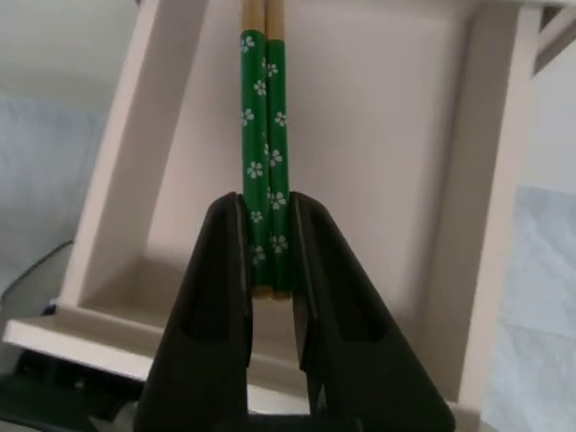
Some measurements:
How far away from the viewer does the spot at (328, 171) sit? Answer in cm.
51.3 centimetres.
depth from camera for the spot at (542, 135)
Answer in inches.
22.7 inches.
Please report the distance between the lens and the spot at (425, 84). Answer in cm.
50.9 centimetres.
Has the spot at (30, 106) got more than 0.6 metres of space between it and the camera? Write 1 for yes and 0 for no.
1
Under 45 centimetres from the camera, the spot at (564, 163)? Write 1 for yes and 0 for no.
0
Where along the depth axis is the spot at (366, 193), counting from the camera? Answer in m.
0.509 metres.
